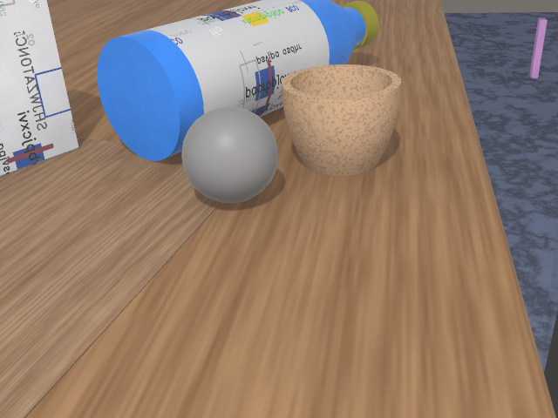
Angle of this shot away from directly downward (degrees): 61 deg
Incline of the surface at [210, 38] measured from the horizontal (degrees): 36 deg
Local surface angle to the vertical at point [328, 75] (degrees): 1 deg
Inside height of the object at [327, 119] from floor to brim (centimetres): 3.6 centimetres
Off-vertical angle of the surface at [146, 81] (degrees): 0 deg
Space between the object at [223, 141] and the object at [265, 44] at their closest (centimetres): 1.6 centimetres
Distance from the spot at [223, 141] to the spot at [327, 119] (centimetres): 4.9 centimetres
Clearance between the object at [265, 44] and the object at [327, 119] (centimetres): 2.2 centimetres
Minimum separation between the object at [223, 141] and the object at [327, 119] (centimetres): 1.5 centimetres
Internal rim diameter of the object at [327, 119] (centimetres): 4.6 centimetres
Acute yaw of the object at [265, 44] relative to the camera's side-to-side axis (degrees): 50 deg
